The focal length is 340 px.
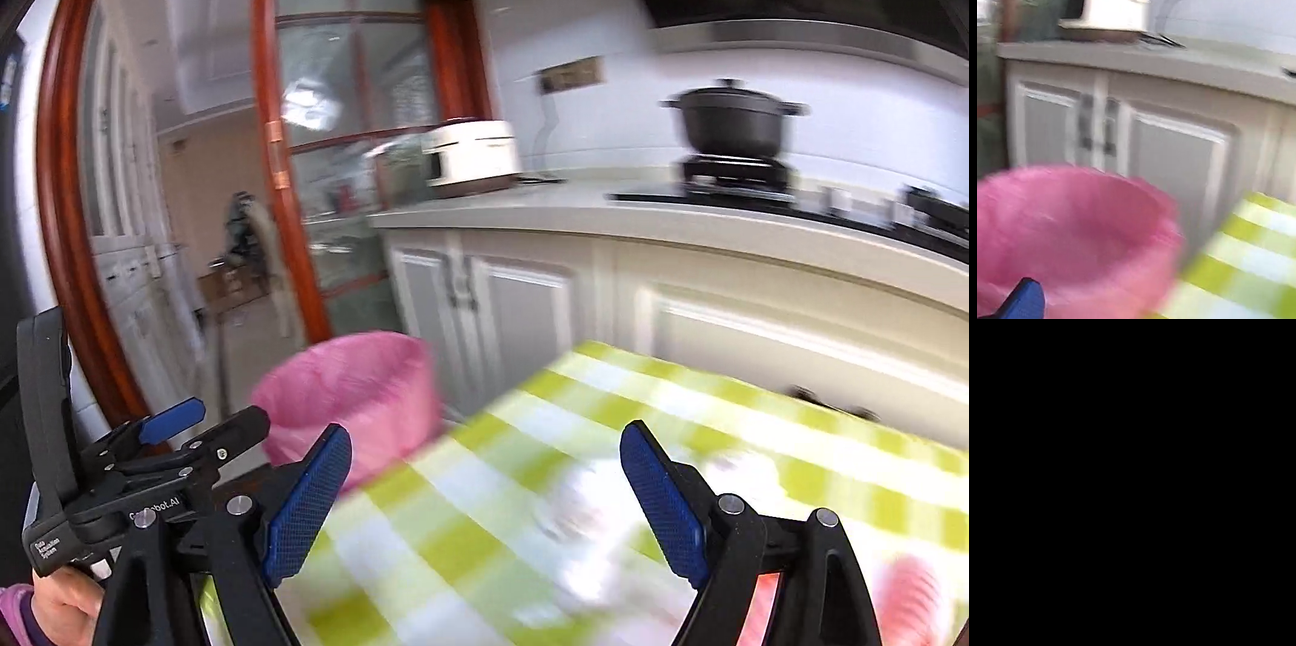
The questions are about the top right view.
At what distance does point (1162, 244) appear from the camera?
275 mm

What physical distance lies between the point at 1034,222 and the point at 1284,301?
1.043ft

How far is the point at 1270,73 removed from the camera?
0.520 meters

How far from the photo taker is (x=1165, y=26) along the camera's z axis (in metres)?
1.216

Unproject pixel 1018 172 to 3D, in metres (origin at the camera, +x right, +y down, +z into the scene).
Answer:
(-0.146, 0.014, 0.403)

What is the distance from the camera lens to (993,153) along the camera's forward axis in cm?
117.5

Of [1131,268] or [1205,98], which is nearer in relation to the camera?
[1131,268]

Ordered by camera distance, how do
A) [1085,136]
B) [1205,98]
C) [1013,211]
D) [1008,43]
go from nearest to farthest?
1. [1013,211]
2. [1205,98]
3. [1085,136]
4. [1008,43]

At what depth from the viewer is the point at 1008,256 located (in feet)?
1.326

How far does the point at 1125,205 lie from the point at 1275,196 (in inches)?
12.39

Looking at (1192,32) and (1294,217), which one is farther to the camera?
(1192,32)

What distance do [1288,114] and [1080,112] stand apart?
0.469 metres

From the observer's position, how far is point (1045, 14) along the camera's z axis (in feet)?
3.874

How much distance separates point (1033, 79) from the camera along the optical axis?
87.0cm

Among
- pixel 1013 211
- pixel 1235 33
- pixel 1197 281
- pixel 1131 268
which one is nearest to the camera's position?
pixel 1131 268

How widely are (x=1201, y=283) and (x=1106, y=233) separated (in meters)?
0.146

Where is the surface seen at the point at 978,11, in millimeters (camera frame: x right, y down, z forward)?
(-517, -477, 935)

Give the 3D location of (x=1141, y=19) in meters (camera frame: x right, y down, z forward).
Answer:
(0.006, -0.450, 1.034)

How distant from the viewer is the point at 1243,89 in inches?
21.04

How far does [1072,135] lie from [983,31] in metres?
0.527

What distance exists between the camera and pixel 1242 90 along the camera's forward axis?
53.6 centimetres

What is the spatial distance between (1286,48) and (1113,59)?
637 mm

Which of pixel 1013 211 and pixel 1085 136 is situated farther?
pixel 1085 136
